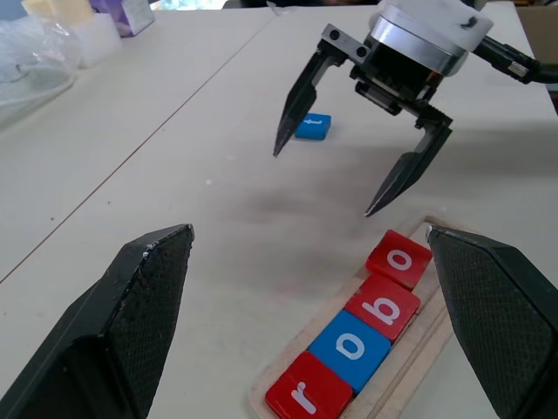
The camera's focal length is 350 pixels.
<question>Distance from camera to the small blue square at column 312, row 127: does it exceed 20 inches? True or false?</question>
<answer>false</answer>
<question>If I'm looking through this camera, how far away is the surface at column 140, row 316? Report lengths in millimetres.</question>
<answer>~67 millimetres</answer>
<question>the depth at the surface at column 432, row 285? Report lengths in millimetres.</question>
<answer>~201 millimetres</answer>
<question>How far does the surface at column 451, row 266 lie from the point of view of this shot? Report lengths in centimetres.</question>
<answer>~9.1 centimetres</answer>
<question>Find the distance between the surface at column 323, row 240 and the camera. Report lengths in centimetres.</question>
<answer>~23.4 centimetres</answer>
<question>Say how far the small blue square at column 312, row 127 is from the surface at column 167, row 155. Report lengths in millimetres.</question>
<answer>~139 millimetres</answer>
